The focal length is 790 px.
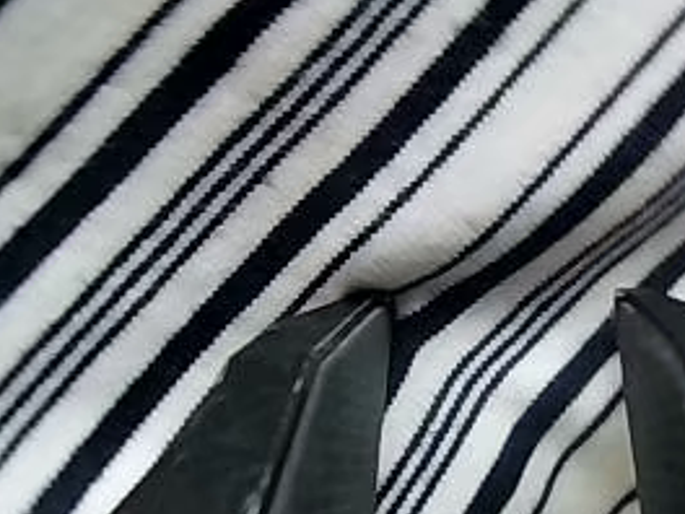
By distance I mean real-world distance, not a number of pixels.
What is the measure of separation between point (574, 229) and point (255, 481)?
0.052 metres

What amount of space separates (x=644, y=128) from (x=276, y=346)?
50 millimetres

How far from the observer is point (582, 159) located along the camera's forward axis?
0.091 metres

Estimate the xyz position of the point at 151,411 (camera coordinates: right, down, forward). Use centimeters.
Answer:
(-2.2, 1.8, 10.1)

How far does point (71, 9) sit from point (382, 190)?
0.116 ft

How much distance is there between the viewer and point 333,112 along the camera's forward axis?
9.0 centimetres

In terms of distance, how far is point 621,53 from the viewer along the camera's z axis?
88 millimetres

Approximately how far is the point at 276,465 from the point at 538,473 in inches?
2.21

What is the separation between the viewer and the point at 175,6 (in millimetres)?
85

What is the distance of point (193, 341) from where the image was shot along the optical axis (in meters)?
0.099

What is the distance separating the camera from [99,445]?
0.101m

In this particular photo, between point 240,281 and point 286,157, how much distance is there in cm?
1.6

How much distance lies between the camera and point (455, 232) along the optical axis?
0.311 ft

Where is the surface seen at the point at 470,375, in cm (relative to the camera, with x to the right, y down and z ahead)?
(1.7, 1.6, 10.6)

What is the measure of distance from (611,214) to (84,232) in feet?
0.200

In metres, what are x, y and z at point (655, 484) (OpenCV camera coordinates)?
(0.031, 0.023, 0.074)

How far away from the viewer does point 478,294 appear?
10.1 centimetres

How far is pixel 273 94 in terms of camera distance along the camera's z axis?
0.089 m
